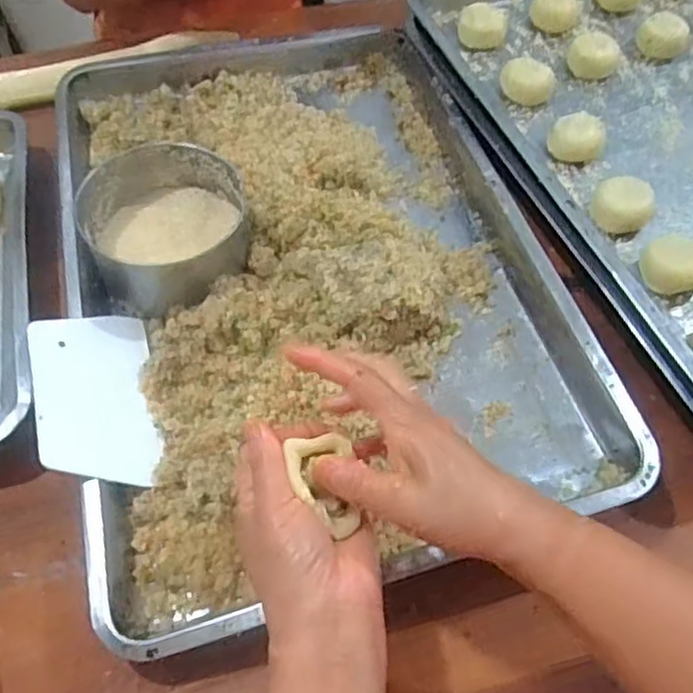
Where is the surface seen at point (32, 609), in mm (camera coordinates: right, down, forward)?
(-222, 186, 472)

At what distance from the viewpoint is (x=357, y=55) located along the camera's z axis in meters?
0.769

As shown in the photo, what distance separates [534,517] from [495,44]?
1.893 feet

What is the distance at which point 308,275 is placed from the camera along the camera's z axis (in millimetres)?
602

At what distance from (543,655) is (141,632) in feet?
0.888

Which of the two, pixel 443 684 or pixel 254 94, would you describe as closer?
pixel 443 684

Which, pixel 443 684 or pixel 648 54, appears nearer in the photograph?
pixel 443 684

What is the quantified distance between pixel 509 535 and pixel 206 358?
31.2 cm

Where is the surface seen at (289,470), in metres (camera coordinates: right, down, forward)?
(-0.031, 0.068, 0.369)

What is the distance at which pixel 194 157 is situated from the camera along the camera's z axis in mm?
596

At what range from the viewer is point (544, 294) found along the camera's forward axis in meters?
0.540

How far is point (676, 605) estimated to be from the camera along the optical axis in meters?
0.308

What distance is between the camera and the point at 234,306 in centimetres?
55.4

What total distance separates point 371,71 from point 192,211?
296 mm

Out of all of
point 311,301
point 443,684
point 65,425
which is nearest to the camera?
point 443,684

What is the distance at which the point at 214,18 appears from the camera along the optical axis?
86.2 cm

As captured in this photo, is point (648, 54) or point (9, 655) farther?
point (648, 54)

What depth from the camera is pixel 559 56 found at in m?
0.720

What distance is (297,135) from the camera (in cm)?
67.2

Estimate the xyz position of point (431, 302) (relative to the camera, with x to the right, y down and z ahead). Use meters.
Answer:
(0.069, -0.036, 0.547)

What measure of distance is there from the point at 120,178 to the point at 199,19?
38.5 centimetres

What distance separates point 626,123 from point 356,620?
22.29 inches

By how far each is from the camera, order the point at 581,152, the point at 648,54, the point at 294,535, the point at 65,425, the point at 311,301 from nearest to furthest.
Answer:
the point at 294,535 < the point at 65,425 < the point at 311,301 < the point at 581,152 < the point at 648,54
